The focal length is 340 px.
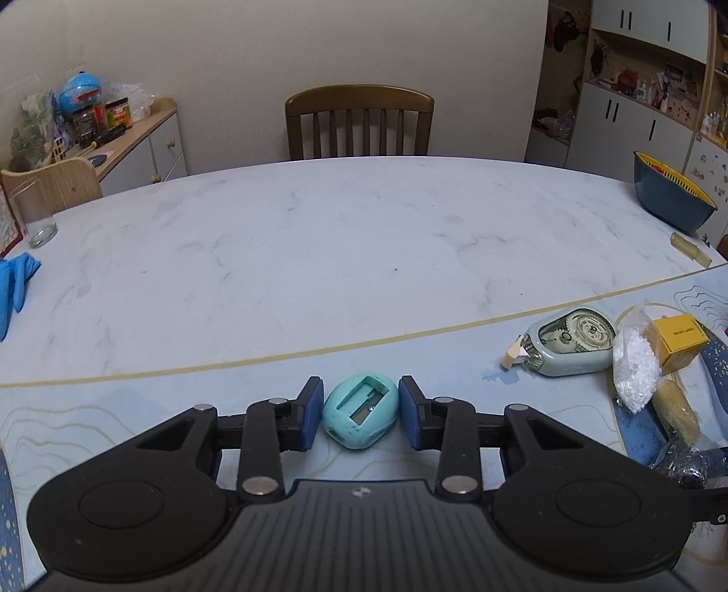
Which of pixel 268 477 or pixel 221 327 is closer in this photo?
pixel 268 477

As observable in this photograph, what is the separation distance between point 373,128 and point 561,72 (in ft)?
8.017

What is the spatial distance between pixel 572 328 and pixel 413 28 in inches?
42.57

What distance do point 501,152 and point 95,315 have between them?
1.401m

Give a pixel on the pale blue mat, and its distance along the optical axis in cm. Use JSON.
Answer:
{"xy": [136, 401], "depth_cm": 16.0}

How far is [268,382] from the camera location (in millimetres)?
178

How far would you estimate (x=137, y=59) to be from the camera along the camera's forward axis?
63.8 cm

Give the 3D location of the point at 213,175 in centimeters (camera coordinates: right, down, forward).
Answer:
(-19.0, -16.4, 38.7)

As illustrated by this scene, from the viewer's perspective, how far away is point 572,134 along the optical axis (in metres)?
2.055

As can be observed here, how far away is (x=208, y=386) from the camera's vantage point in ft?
0.567

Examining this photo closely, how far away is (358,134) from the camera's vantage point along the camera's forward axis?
0.990 meters

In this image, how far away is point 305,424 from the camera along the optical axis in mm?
105

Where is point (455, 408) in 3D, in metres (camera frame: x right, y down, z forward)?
(0.030, 0.033, 0.102)

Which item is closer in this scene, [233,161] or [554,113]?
[233,161]

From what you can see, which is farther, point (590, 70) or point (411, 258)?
point (590, 70)

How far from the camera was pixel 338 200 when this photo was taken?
33.4 centimetres

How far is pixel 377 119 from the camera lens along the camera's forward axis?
0.967m

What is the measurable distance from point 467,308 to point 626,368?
0.380ft

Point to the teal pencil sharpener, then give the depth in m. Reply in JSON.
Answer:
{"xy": [360, 411], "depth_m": 0.143}
